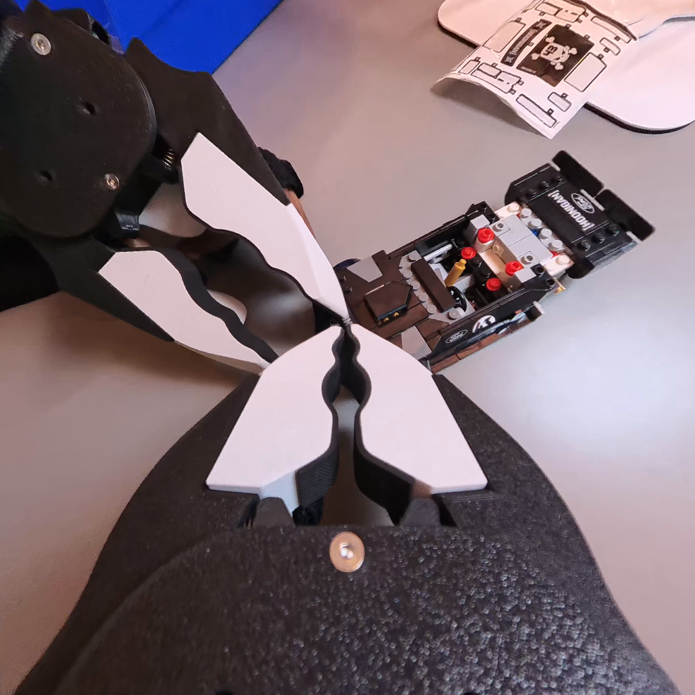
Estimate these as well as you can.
So is the spot at pixel column 193, row 438 further from the camera than 4 cm, would you say? (yes/no) Yes
how far between the spot at pixel column 118, row 278 and the spot at pixel column 353, row 341
Give it in centimeters. 10.6 cm
Is the distance from the camera to the spot at pixel column 562, row 487 smaller than the distance from the camera to the spot at pixel column 353, row 341? (yes/no) No
Please give distance of the spot at pixel column 562, row 487 from the spot at pixel column 624, row 320. Give it in centimeters. 9.7 cm
